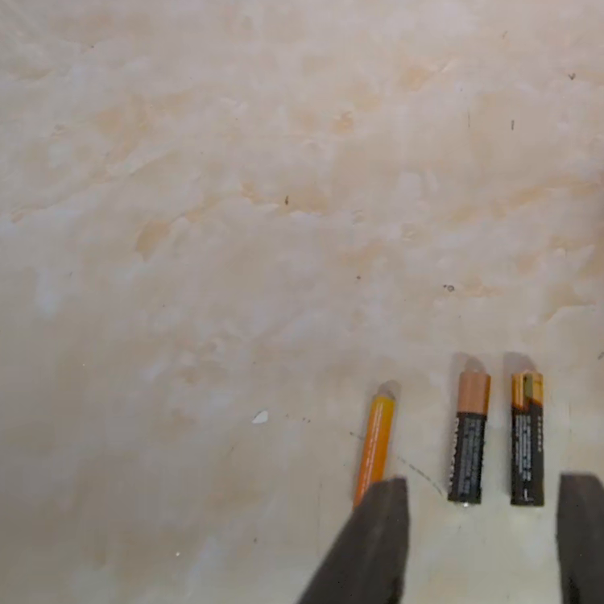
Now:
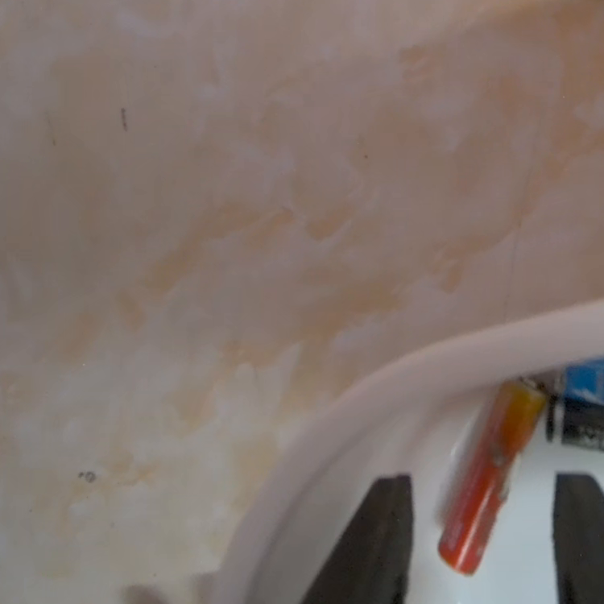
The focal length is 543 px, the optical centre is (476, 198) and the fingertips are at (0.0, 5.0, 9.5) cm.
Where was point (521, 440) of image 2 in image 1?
out of view
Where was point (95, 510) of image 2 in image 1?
[449, 307]
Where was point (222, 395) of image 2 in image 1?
[544, 261]
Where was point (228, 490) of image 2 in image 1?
[540, 310]
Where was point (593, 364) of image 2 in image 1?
out of view
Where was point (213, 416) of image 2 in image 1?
[536, 270]
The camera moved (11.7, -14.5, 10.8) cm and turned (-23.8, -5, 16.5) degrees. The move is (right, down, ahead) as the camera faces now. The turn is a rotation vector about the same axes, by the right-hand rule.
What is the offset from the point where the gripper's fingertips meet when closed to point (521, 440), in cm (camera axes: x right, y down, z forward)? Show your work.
Same point in image 1: out of view, so can't triangulate
Depth by eye: about 12.3 cm
Right of the camera: about 1.0 cm
Down from the camera: about 5.1 cm
Offset = (right, down, depth) - fingertips = (1.0, 5.1, 12.3) - (0.0, 5.0, 9.5) = (1.0, 0.1, 2.8) cm
Is that point where the fingertips would close? no
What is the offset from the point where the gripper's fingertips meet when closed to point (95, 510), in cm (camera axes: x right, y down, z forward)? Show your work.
Same point in image 1: (449, 307)
Lens distortion: small
Corrected for the turn = (449, 307) rotated by (23.8, 5, -16.5) degrees = (496, 77)
Parallax in y = 77 - 510 = -433 px
Pixels from centre = 77 - 198 = -121 px
Depth = (focal length * move down - pixels from centre * move ahead) / parallax = (543 * (-14.5) - (-121) * 10.8) / (-433) = (-7873.5 - (-1306.8)) / (-433) = -6566.7 / (-433) = 15.2 cm
Right of the camera: about -10.7 cm
Down from the camera: about 8.2 cm
Offset = (right, down, depth) - fingertips = (-10.7, 8.2, 15.2) - (0.0, 5.0, 9.5) = (-10.7, 3.2, 5.7) cm
Is that point where the fingertips would close? no
